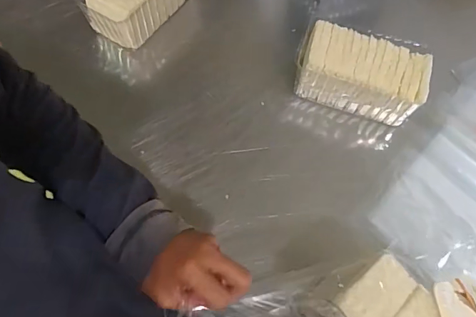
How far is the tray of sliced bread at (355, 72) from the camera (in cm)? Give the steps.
Opposite edges: (299, 54), (428, 94)
Actual size ~ 22.8 cm
Size in the image = sqrt((428 - 299)**2 + (94 - 54)**2) = 135 px
Focal length ~ 400 px
Distance = focal length * actual size / size in the image = 400 * 22.8 / 135 = 67.6 cm
